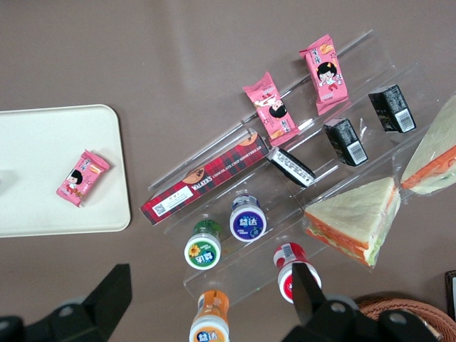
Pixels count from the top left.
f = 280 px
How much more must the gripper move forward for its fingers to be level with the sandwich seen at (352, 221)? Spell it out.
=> One hundred ninety-four millimetres
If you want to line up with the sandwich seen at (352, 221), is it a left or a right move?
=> Right
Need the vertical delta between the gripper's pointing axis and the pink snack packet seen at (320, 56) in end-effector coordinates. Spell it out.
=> Two hundred seven millimetres up
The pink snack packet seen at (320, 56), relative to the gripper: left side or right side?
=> Right
